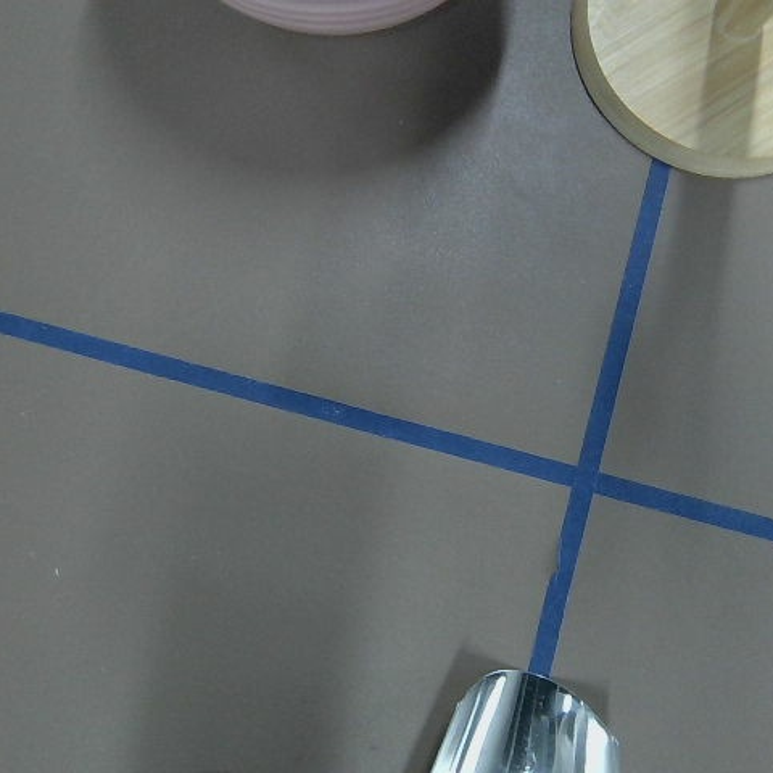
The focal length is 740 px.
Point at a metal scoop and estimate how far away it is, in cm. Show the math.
Position in the image: (517, 723)
Edges: (451, 721), (599, 721)
Span in the image = 599 - 451 = 148 px
True span ~ 6.4 cm
Depth = focal length * true span / span in the image = 740 * 6.4 / 148 = 32.0 cm
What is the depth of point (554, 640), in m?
0.33
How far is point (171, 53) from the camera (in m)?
0.36
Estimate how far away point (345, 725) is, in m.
0.33
